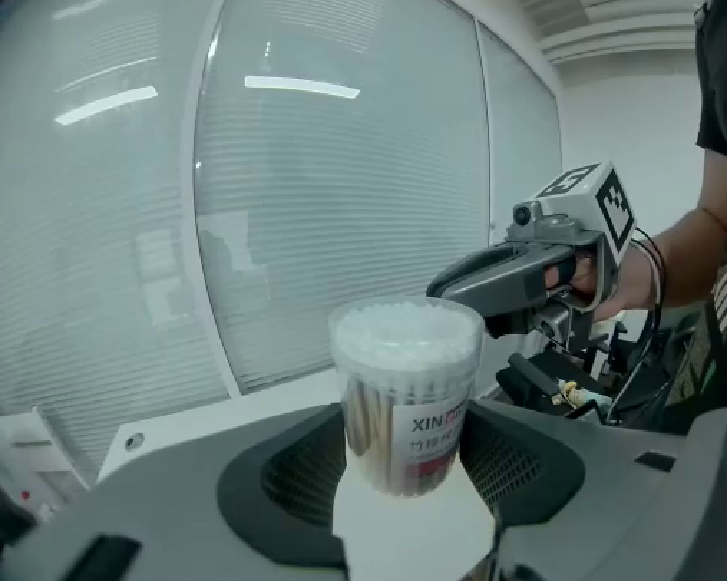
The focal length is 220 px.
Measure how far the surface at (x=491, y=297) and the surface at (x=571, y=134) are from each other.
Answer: ~2152mm
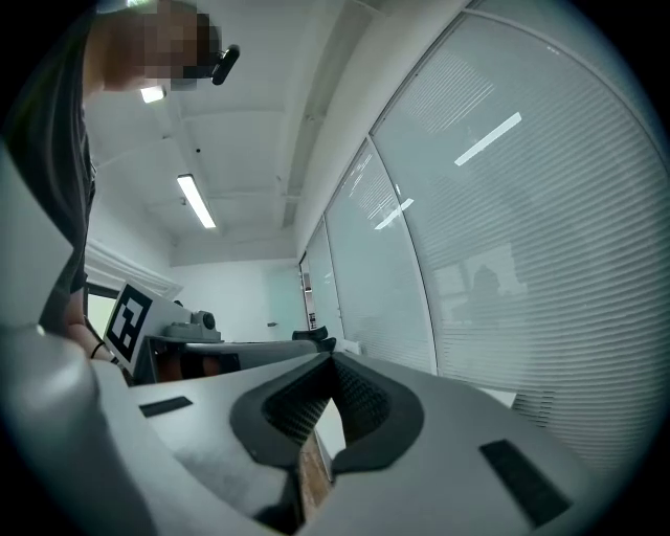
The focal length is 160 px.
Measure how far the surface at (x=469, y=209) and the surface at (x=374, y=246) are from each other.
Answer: ~641mm
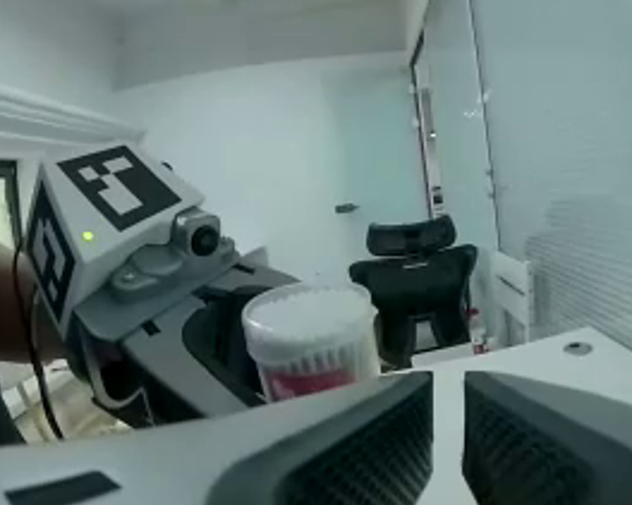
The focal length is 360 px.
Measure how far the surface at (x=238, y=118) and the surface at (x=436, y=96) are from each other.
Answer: ~1981mm
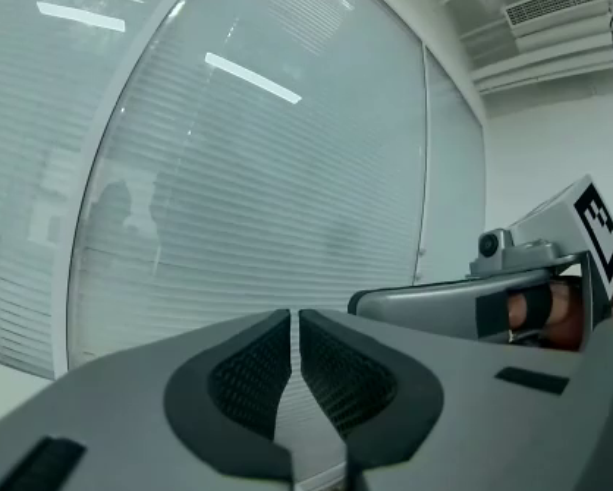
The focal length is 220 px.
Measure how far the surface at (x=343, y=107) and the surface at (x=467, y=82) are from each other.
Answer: ~1537mm
